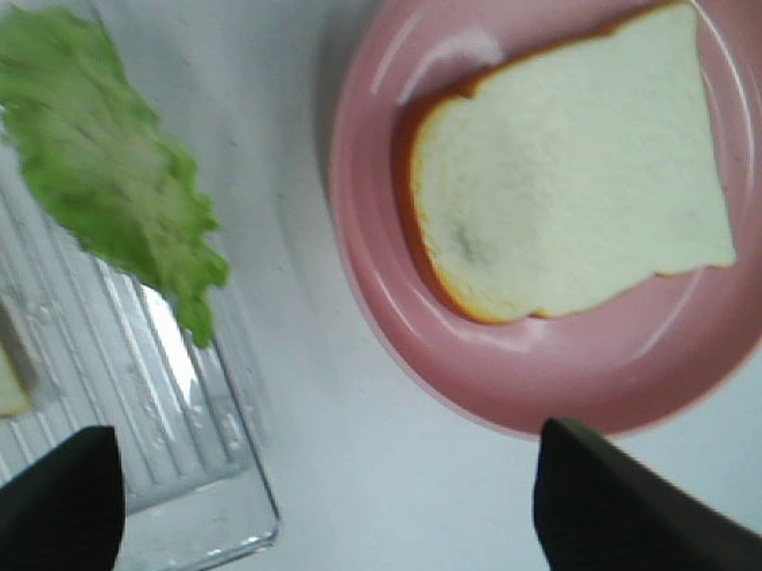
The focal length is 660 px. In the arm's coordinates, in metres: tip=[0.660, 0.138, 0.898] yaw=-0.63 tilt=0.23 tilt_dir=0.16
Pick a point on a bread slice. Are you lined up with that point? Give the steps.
Bread slice: pixel (560, 182)
Where the gripper would land: (258, 290)
Error right in the image ≈ 0.115 m
Error up in the image ≈ 0.047 m
Image right, in the arm's axes = (cos(yaw), sin(yaw)) = (cos(-0.63), sin(-0.63)) = (0.808, -0.589)
Image up, in the arm's axes = (-sin(yaw), cos(yaw)) = (0.589, 0.808)
Move = error right * image right + error up * image up = 0.115 * (0.808, -0.589) + 0.047 * (0.589, 0.808) = (0.121, -0.030) m
Goal = tip + move = (0.660, 0.138) + (0.121, -0.030) = (0.781, 0.108) m
Distance to move = sqrt(0.121^2 + (-0.030)^2) = 0.125 m
Lined up (within 0.02 m)? 0.125 >= 0.02, so no
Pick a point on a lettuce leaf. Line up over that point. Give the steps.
Lettuce leaf: pixel (68, 97)
Where the gripper would land: (258, 290)
Error right in the image ≈ -0.063 m
Error up in the image ≈ 0.071 m
Image right, in the arm's axes = (cos(yaw), sin(yaw)) = (cos(-0.63), sin(-0.63)) = (0.808, -0.589)
Image up, in the arm's axes = (-sin(yaw), cos(yaw)) = (0.589, 0.808)
Move = error right * image right + error up * image up = -0.063 * (0.808, -0.589) + 0.071 * (0.589, 0.808) = (-0.009, 0.094) m
Goal = tip + move = (0.660, 0.138) + (-0.009, 0.094) = (0.651, 0.232) m
Distance to move = sqrt((-0.009)^2 + 0.094^2) = 0.094 m
Lined up before the move (within 0.02 m)? 0.094 >= 0.02, so no
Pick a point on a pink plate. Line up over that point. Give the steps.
Pink plate: pixel (619, 365)
Where the gripper would land: (258, 290)
Error right in the image ≈ 0.162 m
Error up in the image ≈ -0.034 m
Image right, in the arm's axes = (cos(yaw), sin(yaw)) = (cos(-0.63), sin(-0.63)) = (0.808, -0.589)
Image up, in the arm's axes = (-sin(yaw), cos(yaw)) = (0.589, 0.808)
Move = error right * image right + error up * image up = 0.162 * (0.808, -0.589) + (-0.034) * (0.589, 0.808) = (0.111, -0.123) m
Goal = tip + move = (0.660, 0.138) + (0.111, -0.123) = (0.771, 0.015) m
Distance to move = sqrt(0.111^2 + (-0.123)^2) = 0.166 m
Lined up before the move (within 0.02 m)? 0.166 >= 0.02, so no
